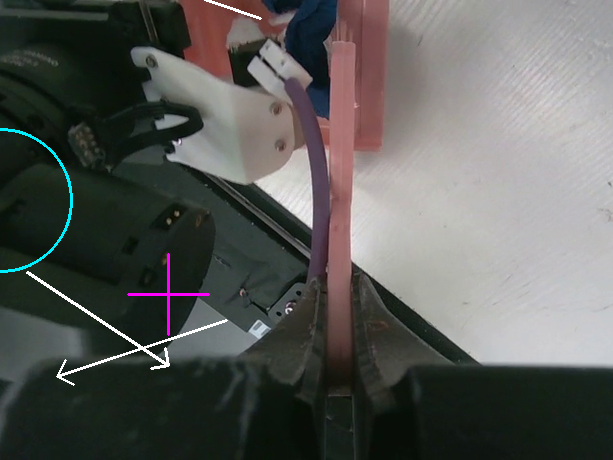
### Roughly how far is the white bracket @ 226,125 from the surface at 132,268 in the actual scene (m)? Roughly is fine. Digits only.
0.09

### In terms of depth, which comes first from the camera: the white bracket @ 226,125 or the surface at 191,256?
surface at 191,256

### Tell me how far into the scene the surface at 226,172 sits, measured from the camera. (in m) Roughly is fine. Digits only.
0.21

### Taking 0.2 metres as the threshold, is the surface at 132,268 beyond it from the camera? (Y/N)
N

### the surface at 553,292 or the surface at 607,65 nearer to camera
surface at 607,65

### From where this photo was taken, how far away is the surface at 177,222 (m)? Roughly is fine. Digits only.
0.14

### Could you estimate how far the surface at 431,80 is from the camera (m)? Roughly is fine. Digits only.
0.26

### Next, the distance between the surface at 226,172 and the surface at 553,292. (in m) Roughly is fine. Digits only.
0.26

